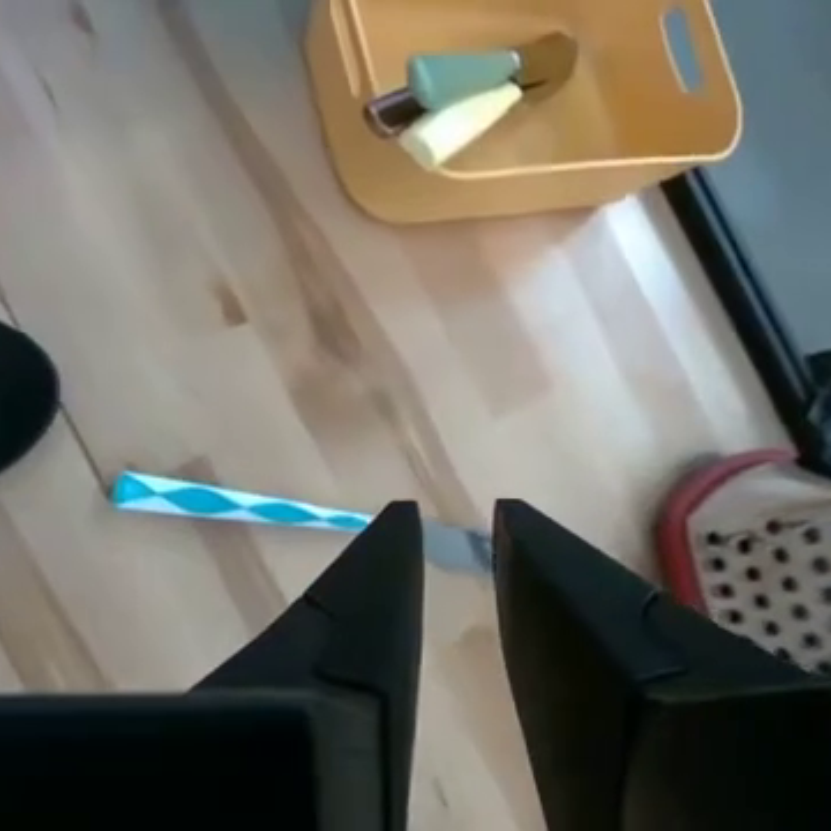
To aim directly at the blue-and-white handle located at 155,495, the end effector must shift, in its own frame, down.
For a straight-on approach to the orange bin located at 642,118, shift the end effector 12.4 centimeters to the right and 6.0 centimeters up.
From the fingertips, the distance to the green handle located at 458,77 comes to 23.6 centimeters.
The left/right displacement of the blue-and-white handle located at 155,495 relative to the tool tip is 10.6 centimeters to the left.
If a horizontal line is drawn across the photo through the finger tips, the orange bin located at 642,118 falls above it.
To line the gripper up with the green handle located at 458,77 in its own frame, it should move 1.2 centimeters to the right and 7.4 centimeters up.
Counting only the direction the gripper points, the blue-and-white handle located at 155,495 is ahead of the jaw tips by 16.7 centimeters.
